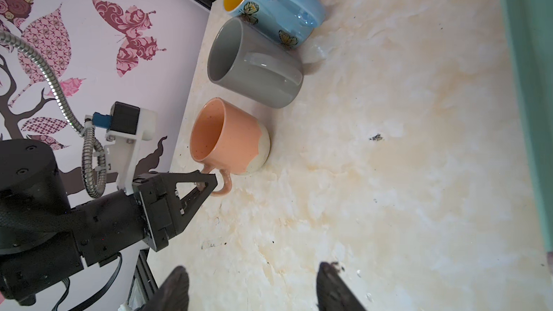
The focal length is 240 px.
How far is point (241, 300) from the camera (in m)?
0.349
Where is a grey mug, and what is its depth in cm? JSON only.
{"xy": [251, 67], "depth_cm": 28.5}
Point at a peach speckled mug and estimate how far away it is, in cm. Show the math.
Position in the image: (230, 138)
Edges: (200, 111), (248, 173)
Size in the image = √((248 - 200)² + (173 - 111)²) = 78 px
Real size ≈ 11.0 cm
Distance from the camera = focal length × real size / size in the image = 240 × 11.0 / 78 = 33.8 cm
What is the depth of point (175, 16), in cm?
68.2
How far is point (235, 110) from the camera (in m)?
0.323
